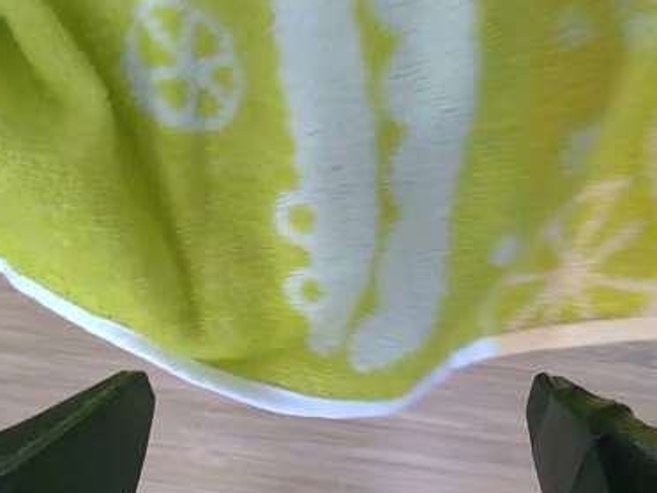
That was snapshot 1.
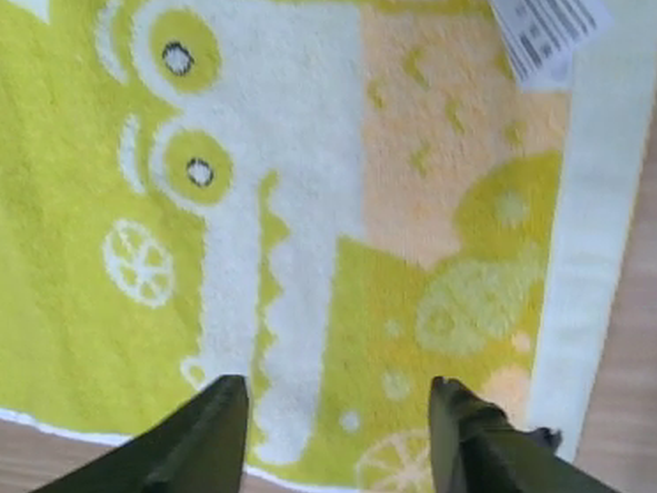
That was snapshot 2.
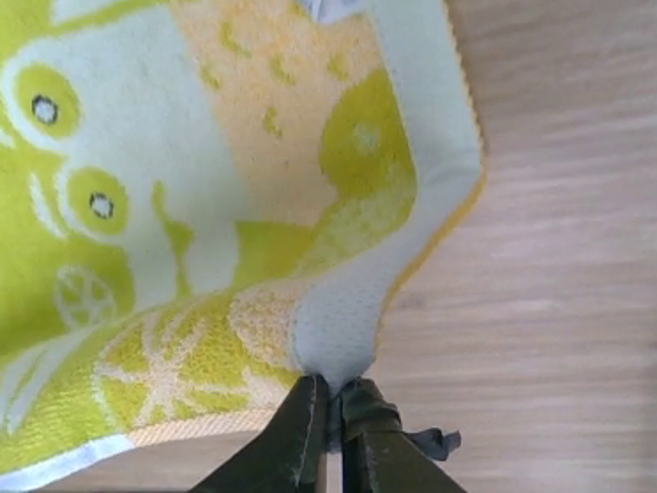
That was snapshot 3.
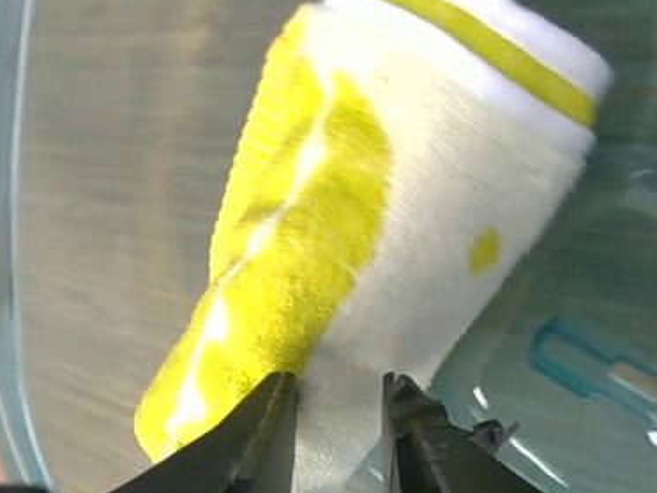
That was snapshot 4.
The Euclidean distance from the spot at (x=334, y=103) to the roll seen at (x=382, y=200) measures 22 millimetres.
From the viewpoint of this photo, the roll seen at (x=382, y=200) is 138 millimetres away.
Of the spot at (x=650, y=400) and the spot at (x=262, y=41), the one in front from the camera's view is the spot at (x=650, y=400).
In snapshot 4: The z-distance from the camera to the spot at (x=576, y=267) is 167 millimetres.
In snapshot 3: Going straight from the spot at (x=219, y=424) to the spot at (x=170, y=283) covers 82 millimetres.
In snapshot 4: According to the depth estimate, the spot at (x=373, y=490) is 224 millimetres from the camera.
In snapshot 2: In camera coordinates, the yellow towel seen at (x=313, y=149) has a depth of 210 millimetres.
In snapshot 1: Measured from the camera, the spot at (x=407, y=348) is 193 millimetres away.
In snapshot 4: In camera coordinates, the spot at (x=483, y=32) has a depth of 134 millimetres.
